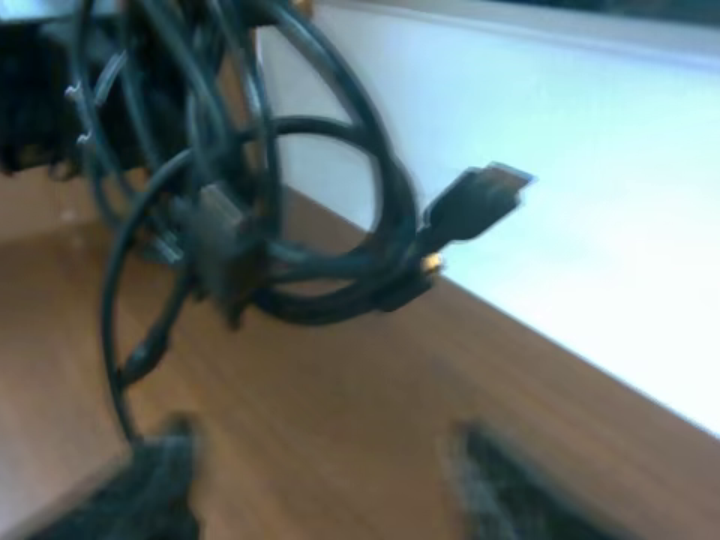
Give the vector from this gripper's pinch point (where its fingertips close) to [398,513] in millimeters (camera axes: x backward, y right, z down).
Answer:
(-365, 41, 195)

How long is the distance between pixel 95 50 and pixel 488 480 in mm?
210

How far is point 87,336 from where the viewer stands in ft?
2.028

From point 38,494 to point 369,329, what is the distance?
416 millimetres

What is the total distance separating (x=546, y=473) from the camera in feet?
1.673

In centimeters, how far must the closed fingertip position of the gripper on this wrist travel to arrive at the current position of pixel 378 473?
43.3

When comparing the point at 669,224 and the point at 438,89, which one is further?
the point at 438,89

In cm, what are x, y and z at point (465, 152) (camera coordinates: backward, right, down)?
(-68.8, 14.6, -16.4)

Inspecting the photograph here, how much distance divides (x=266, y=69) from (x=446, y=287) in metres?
0.561

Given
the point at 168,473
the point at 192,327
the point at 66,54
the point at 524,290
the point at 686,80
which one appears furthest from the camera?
the point at 524,290

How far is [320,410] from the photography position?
1.815 feet

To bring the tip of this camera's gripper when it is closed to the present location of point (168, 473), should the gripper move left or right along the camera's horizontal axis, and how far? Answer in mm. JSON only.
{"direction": "left", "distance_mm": 25}

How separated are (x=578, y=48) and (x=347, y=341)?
436 millimetres

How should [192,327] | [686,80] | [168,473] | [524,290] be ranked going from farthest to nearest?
[524,290]
[192,327]
[686,80]
[168,473]

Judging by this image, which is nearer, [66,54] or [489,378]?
[66,54]

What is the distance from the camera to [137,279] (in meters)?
0.728

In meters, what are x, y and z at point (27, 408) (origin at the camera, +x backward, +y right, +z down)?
(-0.516, -0.369, 0.154)

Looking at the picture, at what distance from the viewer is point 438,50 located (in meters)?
0.663

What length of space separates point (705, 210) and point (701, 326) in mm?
128

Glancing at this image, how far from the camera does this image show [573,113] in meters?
0.564

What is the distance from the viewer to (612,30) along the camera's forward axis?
0.529 metres

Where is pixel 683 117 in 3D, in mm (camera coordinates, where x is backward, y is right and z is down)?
(-490, 315, -149)

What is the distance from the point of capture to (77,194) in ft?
2.738

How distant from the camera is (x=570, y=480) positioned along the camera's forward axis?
50.4 centimetres

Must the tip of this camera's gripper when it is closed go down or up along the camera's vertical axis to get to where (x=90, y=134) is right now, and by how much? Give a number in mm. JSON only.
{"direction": "up", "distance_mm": 93}

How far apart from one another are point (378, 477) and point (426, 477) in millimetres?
49
